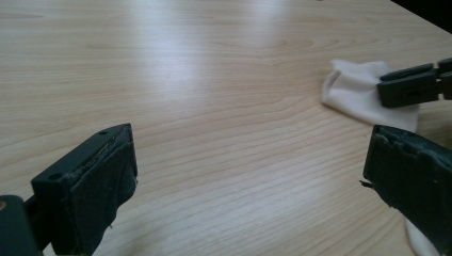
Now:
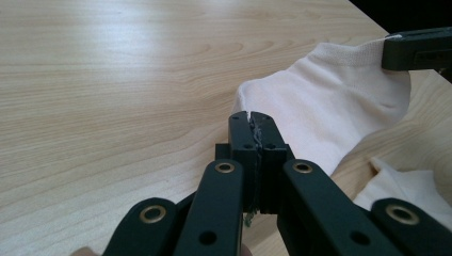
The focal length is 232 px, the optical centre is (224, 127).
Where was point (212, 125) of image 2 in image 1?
[300, 96]
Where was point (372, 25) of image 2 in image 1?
[436, 27]
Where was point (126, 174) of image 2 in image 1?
[240, 122]
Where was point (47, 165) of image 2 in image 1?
[185, 111]
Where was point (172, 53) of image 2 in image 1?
[257, 45]
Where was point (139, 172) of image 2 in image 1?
[250, 122]
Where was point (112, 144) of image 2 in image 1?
[226, 102]
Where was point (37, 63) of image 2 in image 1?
[165, 48]
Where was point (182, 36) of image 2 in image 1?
[262, 34]
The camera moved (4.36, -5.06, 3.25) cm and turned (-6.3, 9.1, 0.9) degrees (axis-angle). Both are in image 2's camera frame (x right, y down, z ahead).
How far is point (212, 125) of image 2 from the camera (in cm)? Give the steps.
Match in image 1: (300, 96)
Lens distortion: small
With the camera's turn undone = (300, 96) rotated by (6.3, -9.1, -0.9) degrees = (261, 70)
Parallax in y = 70 − 125 = -55 px
Pixels from centre = 70 − 127 = -57 px
Depth = (focal length × move down − pixels from centre × move ahead) / parallax = (232 × (-5.06) − (-57) × 3.25) / (-55) = (-1173.92 − (-185.25)) / (-55) = -988.67 / (-55) = 18.0 cm
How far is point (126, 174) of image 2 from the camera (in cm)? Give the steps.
Match in image 1: (240, 122)
Lens distortion: small
With the camera's turn undone = (240, 122) rotated by (6.3, -9.1, -0.9) degrees = (203, 96)
Parallax in y = 96 − 174 = -78 px
Pixels from centre = 96 − 127 = -31 px
Depth = (focal length × move down − pixels from centre × move ahead) / parallax = (232 × (-5.06) − (-31) × 3.25) / (-78) = (-1173.92 − (-100.75)) / (-78) = -1073.17 / (-78) = 13.8 cm
